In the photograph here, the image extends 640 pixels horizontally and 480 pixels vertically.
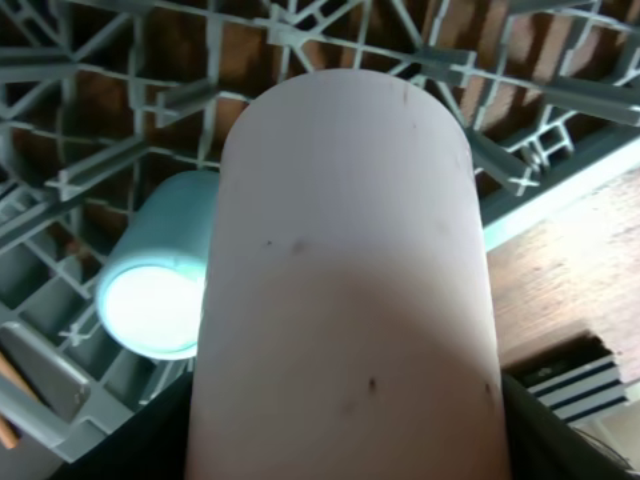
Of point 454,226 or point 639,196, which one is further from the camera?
point 639,196

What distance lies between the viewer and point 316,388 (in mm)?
64

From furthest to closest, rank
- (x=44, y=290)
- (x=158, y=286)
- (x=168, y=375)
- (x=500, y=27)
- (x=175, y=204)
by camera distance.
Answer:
(x=168, y=375) → (x=44, y=290) → (x=500, y=27) → (x=175, y=204) → (x=158, y=286)

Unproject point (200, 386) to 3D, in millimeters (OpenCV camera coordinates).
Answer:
(-21, 26, 78)

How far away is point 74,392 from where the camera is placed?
0.853 feet

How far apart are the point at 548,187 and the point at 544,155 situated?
0.019 m

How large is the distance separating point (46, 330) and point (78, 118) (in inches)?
4.89

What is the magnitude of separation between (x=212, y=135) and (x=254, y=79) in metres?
0.039

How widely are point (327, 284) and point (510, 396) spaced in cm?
4.4

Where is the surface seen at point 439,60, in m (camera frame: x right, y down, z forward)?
(0.051, -0.077, 0.182)

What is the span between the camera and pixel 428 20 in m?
0.223

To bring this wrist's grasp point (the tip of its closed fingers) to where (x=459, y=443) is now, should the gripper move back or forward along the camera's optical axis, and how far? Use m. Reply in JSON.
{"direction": "back", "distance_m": 0.029}

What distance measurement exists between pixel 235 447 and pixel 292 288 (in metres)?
0.025

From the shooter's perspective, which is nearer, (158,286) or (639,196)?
(158,286)

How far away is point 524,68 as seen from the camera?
0.775ft

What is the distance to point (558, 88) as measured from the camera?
0.722 feet

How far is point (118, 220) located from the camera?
0.279 meters

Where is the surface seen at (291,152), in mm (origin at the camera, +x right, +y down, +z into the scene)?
(-5, -17, 84)

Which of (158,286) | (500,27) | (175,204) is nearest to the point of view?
(158,286)

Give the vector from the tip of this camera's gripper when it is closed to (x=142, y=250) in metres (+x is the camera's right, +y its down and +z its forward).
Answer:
(-0.076, -0.031, 0.082)

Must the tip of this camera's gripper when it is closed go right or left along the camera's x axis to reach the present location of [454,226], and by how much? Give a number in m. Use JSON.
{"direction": "right", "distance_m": 0.021}

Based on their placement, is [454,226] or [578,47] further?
[578,47]

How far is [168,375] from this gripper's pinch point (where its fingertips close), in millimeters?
255

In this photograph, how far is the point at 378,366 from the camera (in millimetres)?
65

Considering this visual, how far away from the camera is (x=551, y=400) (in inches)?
12.91

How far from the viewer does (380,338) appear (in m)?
0.067

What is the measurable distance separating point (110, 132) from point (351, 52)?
0.146 m
